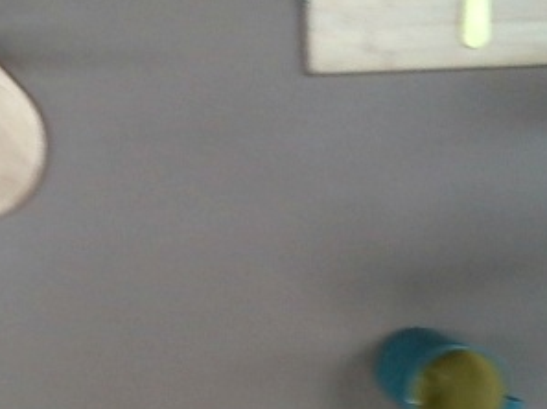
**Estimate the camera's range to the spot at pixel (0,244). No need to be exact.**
62 cm

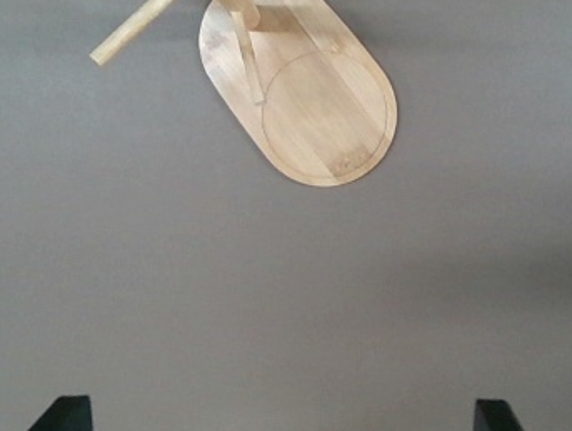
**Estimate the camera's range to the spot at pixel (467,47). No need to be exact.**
61 cm

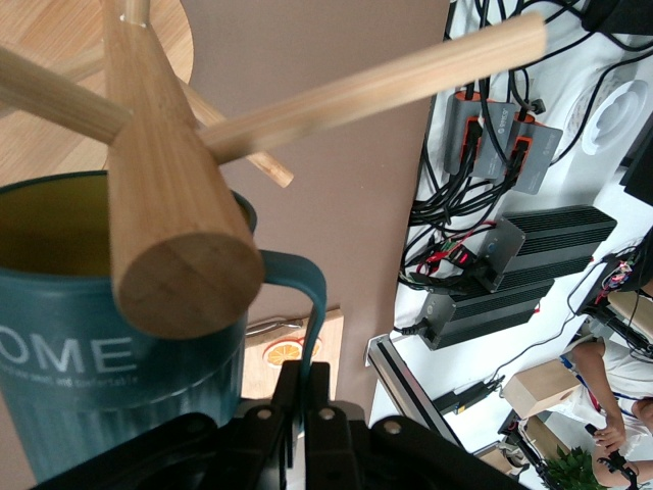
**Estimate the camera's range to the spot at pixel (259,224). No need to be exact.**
43 cm

